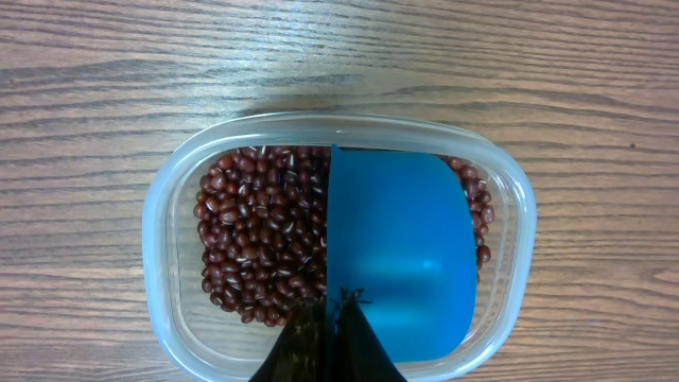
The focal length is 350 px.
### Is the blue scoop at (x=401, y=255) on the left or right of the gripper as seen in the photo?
right

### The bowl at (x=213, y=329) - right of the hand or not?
No.

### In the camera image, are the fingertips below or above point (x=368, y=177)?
Below.

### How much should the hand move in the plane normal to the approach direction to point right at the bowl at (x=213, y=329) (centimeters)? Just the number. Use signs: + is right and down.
(-8.0, 10.4)

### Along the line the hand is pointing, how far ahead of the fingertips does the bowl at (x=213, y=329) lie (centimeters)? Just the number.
9.2

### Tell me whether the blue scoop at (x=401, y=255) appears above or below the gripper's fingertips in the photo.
Above.

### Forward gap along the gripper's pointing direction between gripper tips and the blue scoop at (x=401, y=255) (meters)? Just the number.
0.028

